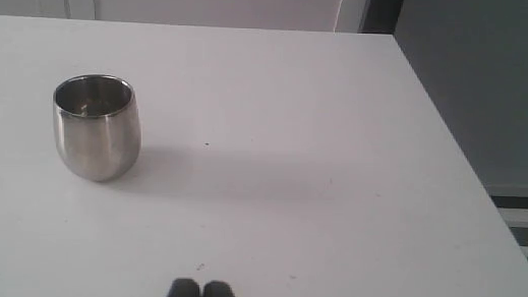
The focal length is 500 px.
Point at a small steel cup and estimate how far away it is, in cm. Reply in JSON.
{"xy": [97, 130], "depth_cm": 41.3}
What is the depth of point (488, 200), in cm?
46.2
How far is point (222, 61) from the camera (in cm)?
64.1
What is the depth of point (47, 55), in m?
0.637
